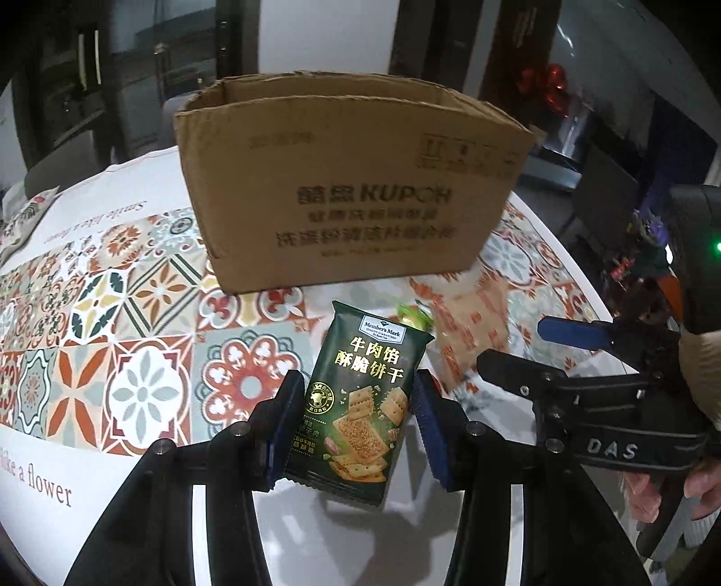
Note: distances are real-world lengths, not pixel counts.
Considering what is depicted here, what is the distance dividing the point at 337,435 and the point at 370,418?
15 mm

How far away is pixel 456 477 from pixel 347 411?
56 millimetres

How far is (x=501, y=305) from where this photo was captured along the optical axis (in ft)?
0.614

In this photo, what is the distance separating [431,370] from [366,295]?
0.081m

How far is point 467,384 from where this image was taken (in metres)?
0.189

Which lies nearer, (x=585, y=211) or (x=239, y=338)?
(x=239, y=338)

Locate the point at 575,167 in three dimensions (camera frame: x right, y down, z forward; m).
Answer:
(2.351, -1.499, 2.012)

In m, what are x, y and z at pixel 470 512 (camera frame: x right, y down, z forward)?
(0.026, 0.047, 0.046)

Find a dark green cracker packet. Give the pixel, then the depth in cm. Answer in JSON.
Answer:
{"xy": [363, 399], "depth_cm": 11.1}

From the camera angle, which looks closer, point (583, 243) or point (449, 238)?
point (449, 238)

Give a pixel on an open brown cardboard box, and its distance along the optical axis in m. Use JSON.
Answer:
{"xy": [352, 184], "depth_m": 0.154}

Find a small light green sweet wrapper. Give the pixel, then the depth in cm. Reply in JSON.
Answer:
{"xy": [412, 313], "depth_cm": 20.6}

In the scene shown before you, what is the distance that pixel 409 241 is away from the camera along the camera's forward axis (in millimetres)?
205

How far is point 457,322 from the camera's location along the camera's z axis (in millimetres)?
172

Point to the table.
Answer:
[71, 529]

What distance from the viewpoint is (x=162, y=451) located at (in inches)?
2.37

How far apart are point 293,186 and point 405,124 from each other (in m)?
0.072

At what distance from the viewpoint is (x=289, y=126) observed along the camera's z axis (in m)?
0.115

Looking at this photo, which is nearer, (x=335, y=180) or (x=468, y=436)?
(x=468, y=436)

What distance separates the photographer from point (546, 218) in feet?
6.098

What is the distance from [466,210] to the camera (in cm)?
18.8
